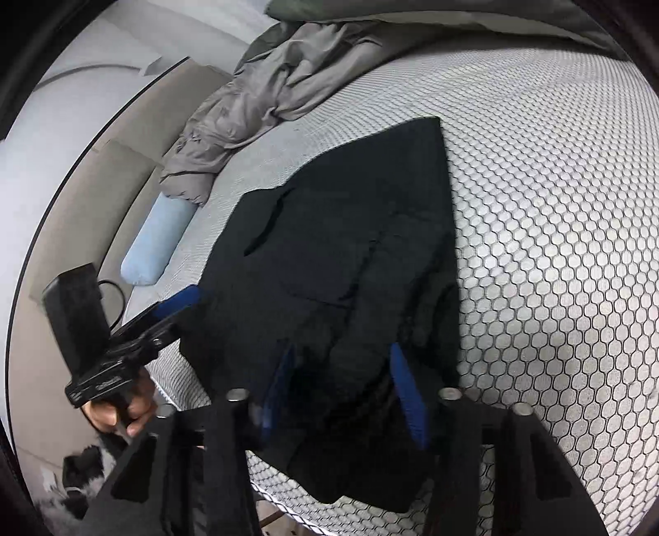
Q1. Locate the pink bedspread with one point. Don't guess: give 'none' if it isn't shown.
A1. none

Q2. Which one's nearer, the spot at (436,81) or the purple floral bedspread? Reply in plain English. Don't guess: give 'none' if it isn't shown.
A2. none

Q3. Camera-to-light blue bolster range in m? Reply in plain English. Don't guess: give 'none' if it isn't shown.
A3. That's 0.769 meters.

